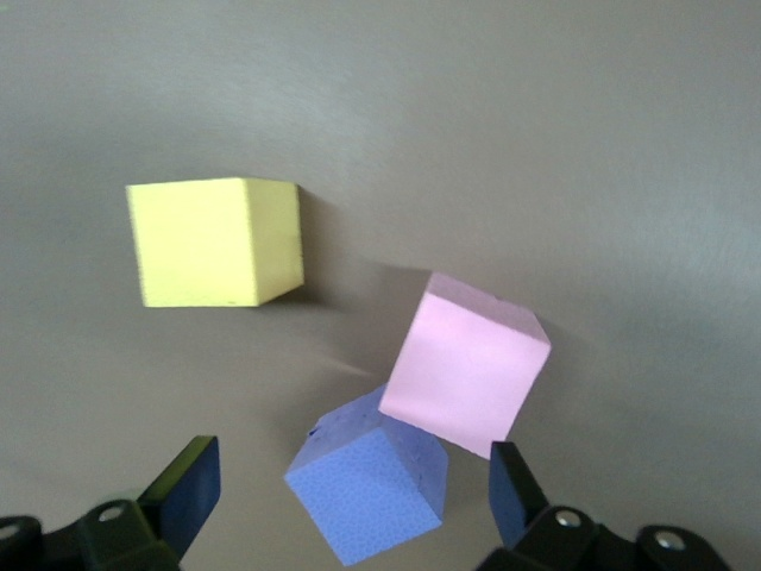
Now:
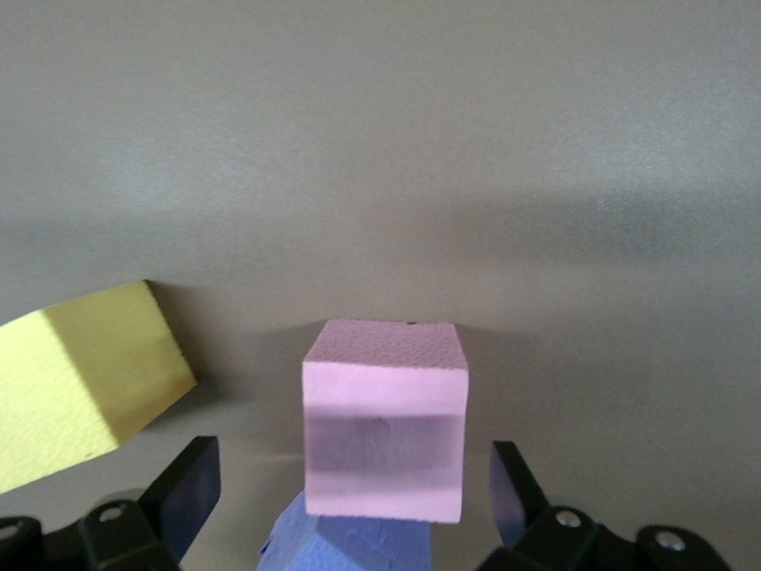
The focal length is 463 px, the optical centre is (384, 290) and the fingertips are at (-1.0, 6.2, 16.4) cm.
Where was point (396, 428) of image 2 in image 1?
[475, 370]
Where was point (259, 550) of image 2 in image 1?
[307, 432]
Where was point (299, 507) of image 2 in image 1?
[353, 410]
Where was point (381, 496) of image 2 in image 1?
[440, 418]
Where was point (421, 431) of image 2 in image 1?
[494, 379]
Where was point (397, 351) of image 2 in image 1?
[496, 314]
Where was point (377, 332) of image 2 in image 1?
[475, 295]
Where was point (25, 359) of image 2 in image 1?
[216, 212]
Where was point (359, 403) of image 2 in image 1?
[455, 340]
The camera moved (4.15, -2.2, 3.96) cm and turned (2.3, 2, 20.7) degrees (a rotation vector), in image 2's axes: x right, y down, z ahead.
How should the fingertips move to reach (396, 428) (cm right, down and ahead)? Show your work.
In image 1: (475, 370)
Lens distortion: small
Corrected for the turn = (475, 370) rotated by (-2.3, -2, -20.7) degrees = (485, 354)
Disparity in x = 485 - 396 = 89 px
Pixels from centre = 485 - 384 = 101 px
Depth = (focal length * move right - pixels from centre * move ahead) / disparity = (463 * 4.15 - 101 * 3.96) / 89 = (1921.45 - 399.96) / 89 = 1521.49 / 89 = 17.1 cm
Right of the camera = (x - centre x) * depth / focal length = (396 - 384) * 17.1 / 463 = 0.4 cm
Down from the camera = (y - centre y) * depth / focal length = (428 - 290) * 17.1 / 463 = 5.1 cm
Offset = (right, down, depth) - fingertips = (0.4, 5.1, 17.1) - (-1.0, 6.2, 16.4) = (1.4, -1.1, 0.7) cm
Between the fingers? maybe
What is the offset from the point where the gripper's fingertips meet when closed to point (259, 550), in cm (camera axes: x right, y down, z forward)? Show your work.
In image 1: (307, 432)
Lens distortion: small
Corrected for the turn = (307, 432) rotated by (-2.3, -2, -20.7) degrees = (349, 474)
Disparity in x = 349 - 259 = 90 px
Pixels from centre = 349 - 384 = -35 px
Depth = (focal length * move right - pixels from centre * move ahead) / disparity = (463 * 4.15 - (-35) * 3.96) / 90 = (1921.45 - (-138.6)) / 90 = 2060.05 / 90 = 22.9 cm
Right of the camera = (x - centre x) * depth / focal length = (259 - 384) * 22.9 / 463 = -6.2 cm
Down from the camera = (y - centre y) * depth / focal length = (550 - 290) * 22.9 / 463 = 12.9 cm
Offset = (right, down, depth) - fingertips = (-6.2, 12.9, 22.9) - (-1.0, 6.2, 16.4) = (-5.2, 6.7, 6.5) cm
Between the fingers? no
